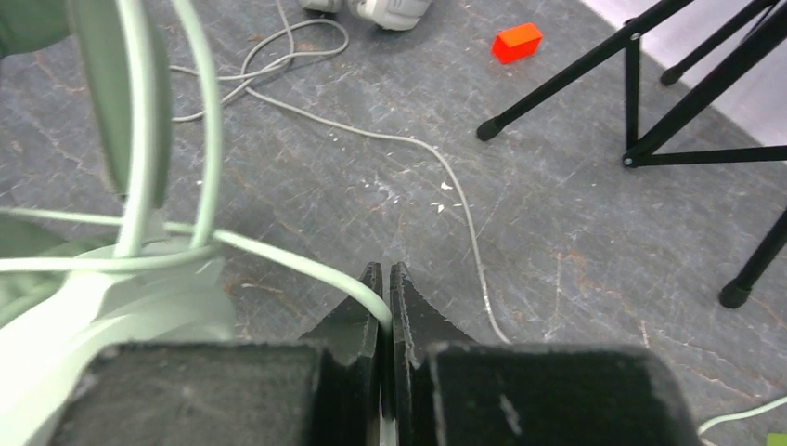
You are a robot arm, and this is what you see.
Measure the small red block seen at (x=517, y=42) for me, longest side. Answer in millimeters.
My estimate is 61 mm.
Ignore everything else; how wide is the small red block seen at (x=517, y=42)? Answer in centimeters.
Around 3.8 cm across.
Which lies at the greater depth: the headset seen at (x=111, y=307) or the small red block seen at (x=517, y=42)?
That's the small red block.
